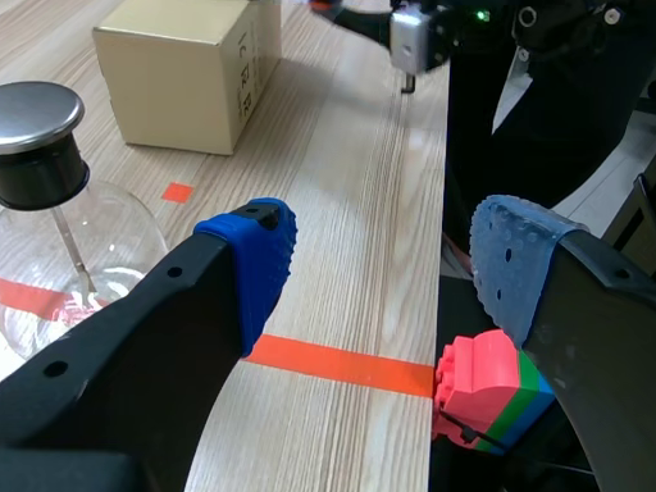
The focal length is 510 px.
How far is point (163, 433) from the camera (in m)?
0.088
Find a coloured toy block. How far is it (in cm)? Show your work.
Location: (487, 388)
Edge pixels: (439, 358), (522, 434)
Span in the image = √((522 - 439)² + (434 - 358)²) = 113 px
Physical span ≈ 6.0 cm
Depth = focal length · physical span / span in the image = 510 · 6.0 / 113 = 27.1 cm
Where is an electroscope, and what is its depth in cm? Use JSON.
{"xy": [51, 229], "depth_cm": 23.1}
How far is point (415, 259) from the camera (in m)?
0.362
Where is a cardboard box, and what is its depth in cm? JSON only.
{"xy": [181, 55], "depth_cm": 36.8}
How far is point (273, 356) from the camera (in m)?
0.301
